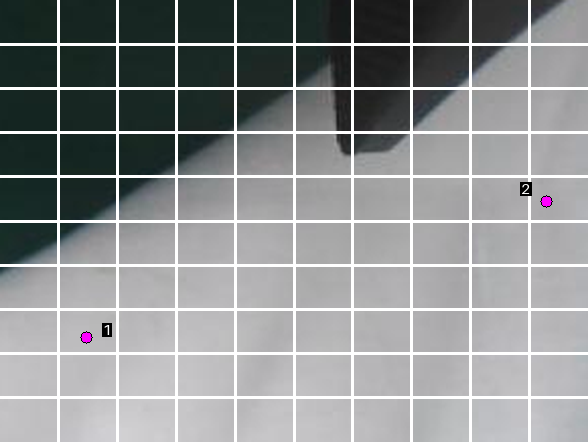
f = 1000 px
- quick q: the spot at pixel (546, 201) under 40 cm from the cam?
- Yes.
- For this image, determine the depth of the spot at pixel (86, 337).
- 15.0 cm.
